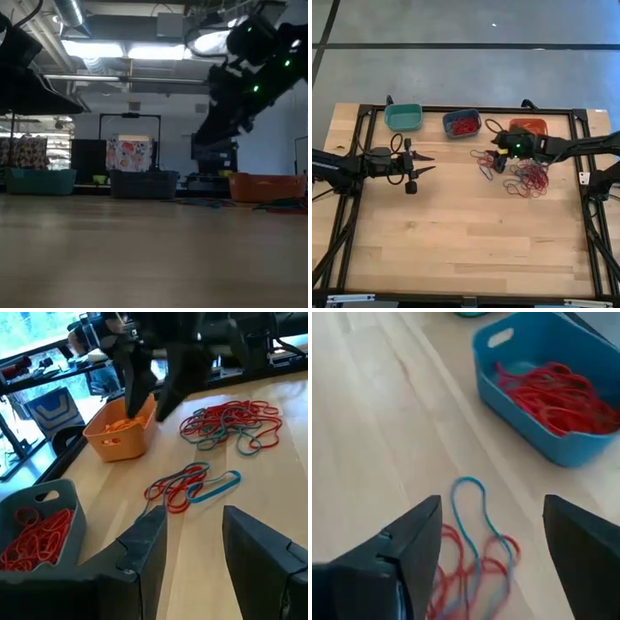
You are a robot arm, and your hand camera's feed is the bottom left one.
- tool tip to the orange basket at (121, 434) along axis: 0.333 m
- lateral gap to the orange basket at (121, 434): 0.091 m left
